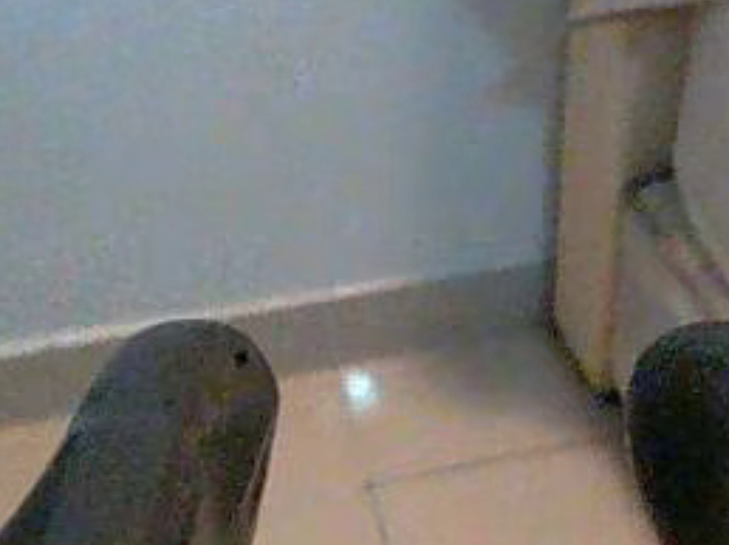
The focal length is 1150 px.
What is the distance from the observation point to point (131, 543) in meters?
0.07

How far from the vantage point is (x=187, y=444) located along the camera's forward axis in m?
0.08

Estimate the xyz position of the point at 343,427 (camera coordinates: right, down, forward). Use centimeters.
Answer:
(-2.1, 15.2, 112.2)

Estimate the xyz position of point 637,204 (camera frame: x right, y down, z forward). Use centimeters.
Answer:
(21.9, -5.5, 92.4)

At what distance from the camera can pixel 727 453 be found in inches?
3.20

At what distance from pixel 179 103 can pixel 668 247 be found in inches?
16.49

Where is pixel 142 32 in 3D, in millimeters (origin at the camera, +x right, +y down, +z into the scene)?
(-180, -195, 928)

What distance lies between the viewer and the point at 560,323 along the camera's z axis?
1138mm

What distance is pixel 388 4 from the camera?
3.127 feet

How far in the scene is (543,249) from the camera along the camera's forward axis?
114.2 cm

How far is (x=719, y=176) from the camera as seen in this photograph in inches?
31.59

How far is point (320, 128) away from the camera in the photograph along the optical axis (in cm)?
101.2

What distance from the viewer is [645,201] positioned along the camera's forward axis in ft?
3.00
